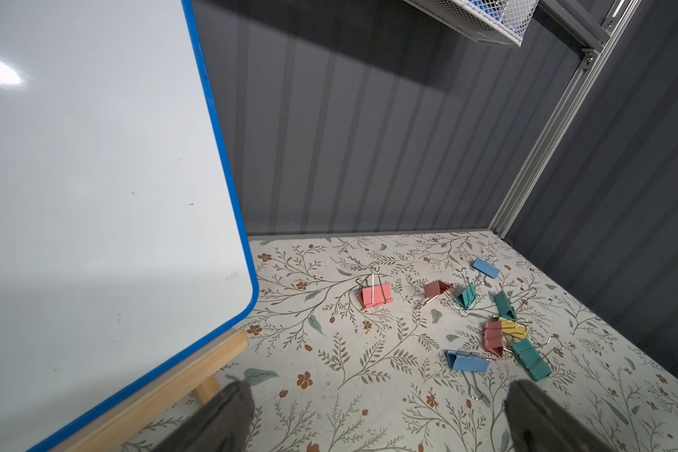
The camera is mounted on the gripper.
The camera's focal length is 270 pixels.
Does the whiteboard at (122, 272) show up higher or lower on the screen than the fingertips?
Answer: Higher.
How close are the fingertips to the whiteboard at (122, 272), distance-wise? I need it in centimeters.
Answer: 15.6 cm.
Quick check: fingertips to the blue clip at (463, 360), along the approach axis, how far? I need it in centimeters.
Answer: 17.8 cm.
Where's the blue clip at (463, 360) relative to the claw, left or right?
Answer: Right.
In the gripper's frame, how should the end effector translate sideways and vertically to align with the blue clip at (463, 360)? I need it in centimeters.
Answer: Right 11.0 cm, then down 19.2 cm.
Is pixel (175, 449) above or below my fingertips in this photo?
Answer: Below.
